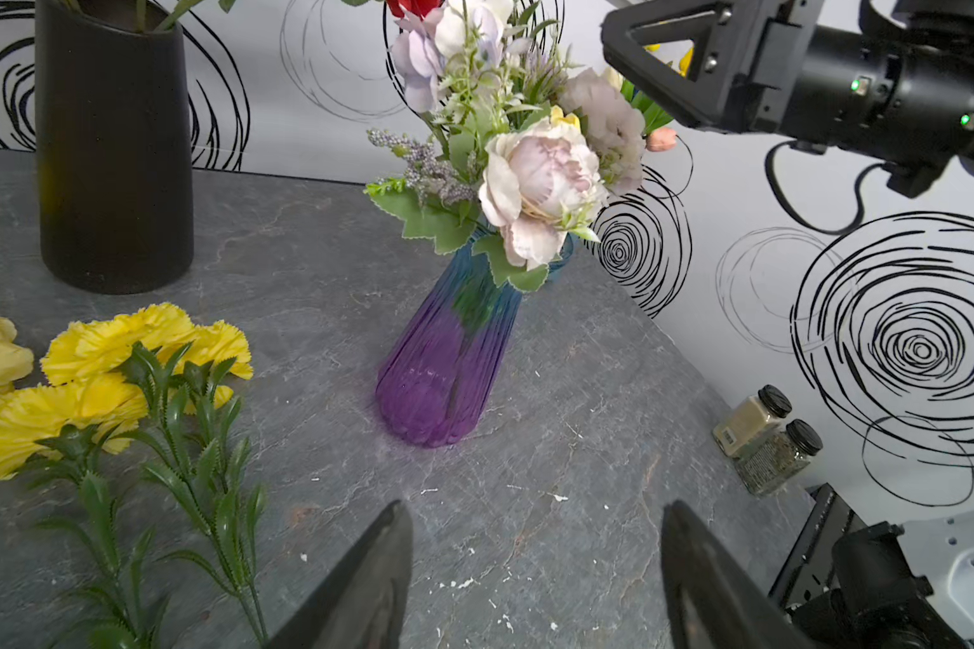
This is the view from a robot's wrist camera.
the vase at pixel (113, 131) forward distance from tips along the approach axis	9.7in.
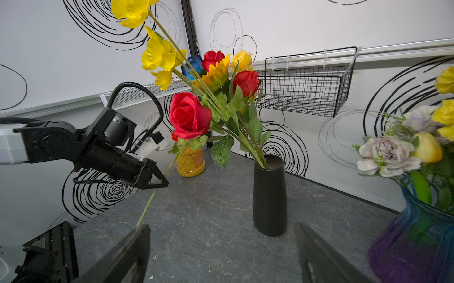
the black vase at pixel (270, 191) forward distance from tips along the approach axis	9.1in.
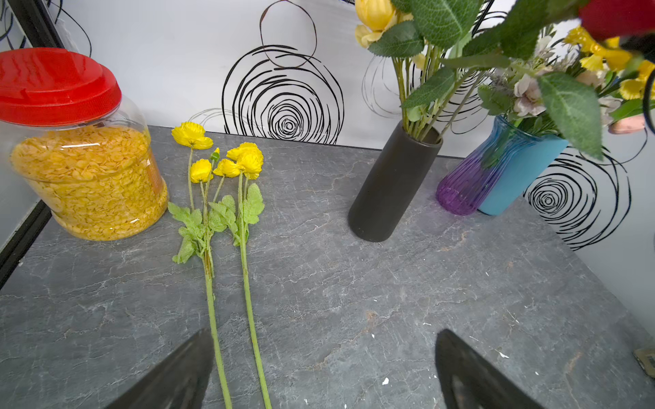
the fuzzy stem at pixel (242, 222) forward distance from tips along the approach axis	10.6in.
